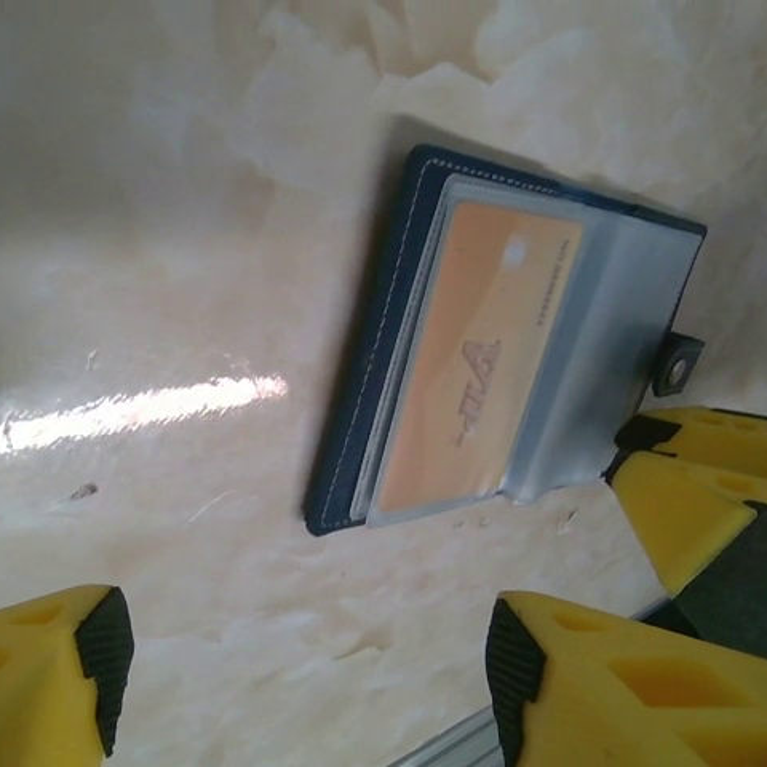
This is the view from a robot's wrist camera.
Specify the displacement of the fingertips to the yellow-orange credit card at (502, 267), resolved along the gripper's left-right, up-down and forward-back axes.

5.1 centimeters to the right, 2.8 centimeters up, 9.4 centimeters forward.

